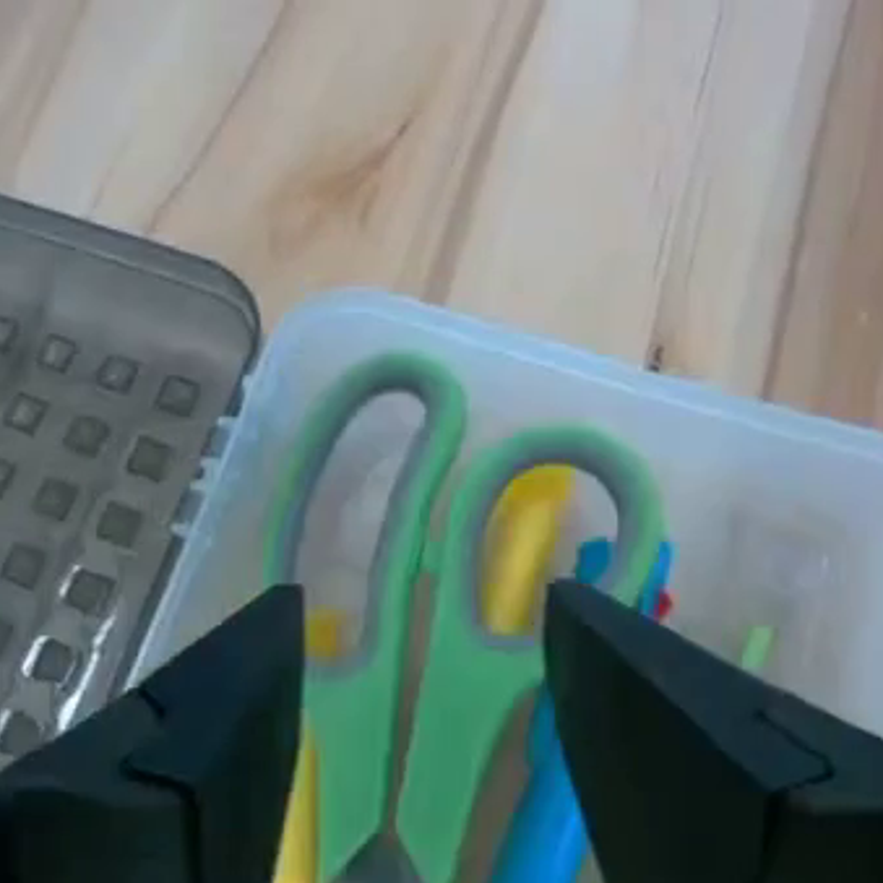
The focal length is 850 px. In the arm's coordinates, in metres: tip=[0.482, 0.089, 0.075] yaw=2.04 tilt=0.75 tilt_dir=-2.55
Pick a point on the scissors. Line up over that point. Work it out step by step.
Scissors: at (483, 673)
Where the gripper would land: (439, 684)
Error right in the picture ≈ 0.009 m
Error up in the picture ≈ 0.001 m
Picture right, in the arm's axes = (cos(yaw), sin(yaw)) = (cos(2.04), sin(2.04)) = (-0.452, 0.892)
Picture up, in the arm's axes = (-sin(yaw), cos(yaw)) = (-0.892, -0.452)
Move = error right · picture right + error up · picture up = 0.009 · (-0.452, 0.892) + 0.001 · (-0.892, -0.452) = (-0.005, 0.008) m
Goal = tip + move = (0.482, 0.089) + (-0.005, 0.008) = (0.477, 0.097) m
Length of the move = √((-0.005)² + 0.008²) = 0.009 m
Lined up already (within 0.02 m)? 0.009 < 0.02, so yes
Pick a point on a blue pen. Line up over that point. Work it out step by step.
Blue pen: at (545, 845)
Where the gripper would land: (439, 684)
Error right in the picture ≈ 0.019 m
Error up in the picture ≈ -0.027 m
Picture right, in the arm's axes = (cos(yaw), sin(yaw)) = (cos(2.04), sin(2.04)) = (-0.452, 0.892)
Picture up, in the arm's axes = (-sin(yaw), cos(yaw)) = (-0.892, -0.452)
Move = error right · picture right + error up · picture up = 0.019 · (-0.452, 0.892) + (-0.027) · (-0.892, -0.452) = (0.015, 0.029) m
Goal = tip + move = (0.482, 0.089) + (0.015, 0.029) = (0.497, 0.118) m
Length of the move = √(0.015² + 0.029²) = 0.033 m
Lined up already (within 0.02 m)? 0.033 ≥ 0.02, so no
